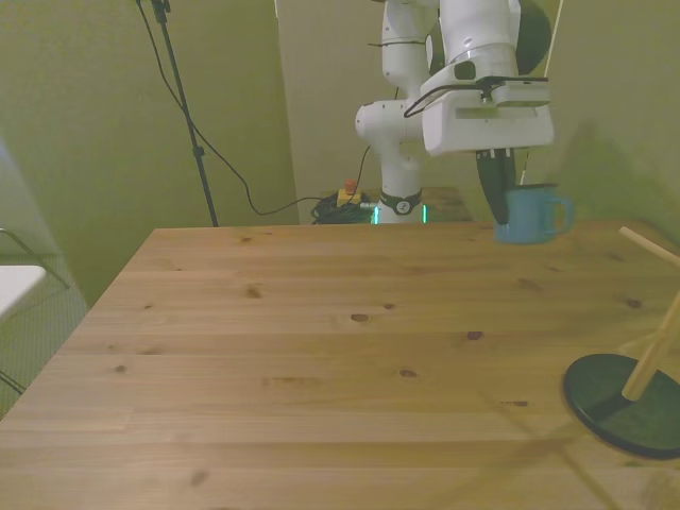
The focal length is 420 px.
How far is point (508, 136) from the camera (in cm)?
55.8
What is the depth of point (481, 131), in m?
0.54
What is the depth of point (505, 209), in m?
0.56
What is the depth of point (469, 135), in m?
0.53
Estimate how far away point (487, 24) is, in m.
0.53
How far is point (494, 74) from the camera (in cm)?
52.5
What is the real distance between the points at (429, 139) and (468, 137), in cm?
4.9
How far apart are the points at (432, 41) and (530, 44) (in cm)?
14.2
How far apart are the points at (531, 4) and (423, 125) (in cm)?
27.2
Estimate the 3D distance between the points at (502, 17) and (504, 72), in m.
0.07
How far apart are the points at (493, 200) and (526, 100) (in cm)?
14.5
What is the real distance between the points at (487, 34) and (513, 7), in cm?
14.6
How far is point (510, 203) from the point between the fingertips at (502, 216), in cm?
2.0
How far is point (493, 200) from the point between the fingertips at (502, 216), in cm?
2.6
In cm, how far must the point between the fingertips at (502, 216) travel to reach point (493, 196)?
3.1
